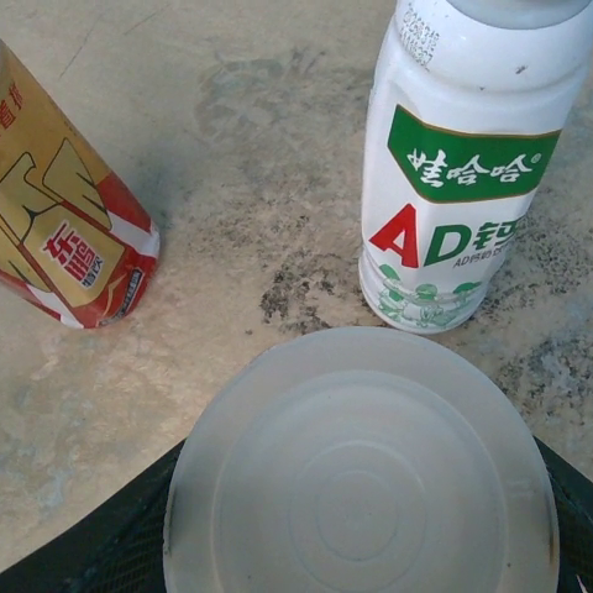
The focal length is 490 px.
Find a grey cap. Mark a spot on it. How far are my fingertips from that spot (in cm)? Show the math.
Where the fingertips would meet: at (359, 458), depth ~ 9.6 cm
Grey cap: at (357, 494), depth ~ 7.8 cm
Ahead = object depth - fingertip depth = 7.8 - 9.6 = -1.8 cm
Right of the fingertips ~ -0.1 cm
Down from the fingertips ~ 0.0 cm
Distance = sqrt(ahead**2 + right**2 + down**2) = sqrt((-1.8)**2 + (-0.1)**2 + 0.0**2) = 1.8 cm
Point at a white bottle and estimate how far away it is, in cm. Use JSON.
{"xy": [465, 162], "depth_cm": 12.8}
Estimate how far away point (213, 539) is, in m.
0.07
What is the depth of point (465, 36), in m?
0.10
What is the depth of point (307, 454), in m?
0.08
